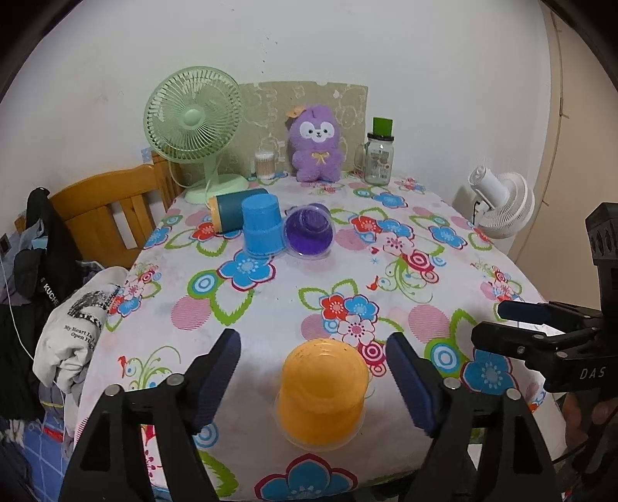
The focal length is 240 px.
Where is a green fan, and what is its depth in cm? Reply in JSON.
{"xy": [192, 116], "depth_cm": 34.5}
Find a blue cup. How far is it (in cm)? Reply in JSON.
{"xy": [262, 229], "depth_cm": 32.4}
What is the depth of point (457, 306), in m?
0.28
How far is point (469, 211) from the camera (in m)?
0.89
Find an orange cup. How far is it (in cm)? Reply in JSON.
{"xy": [325, 375], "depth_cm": 12.9}
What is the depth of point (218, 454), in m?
0.14
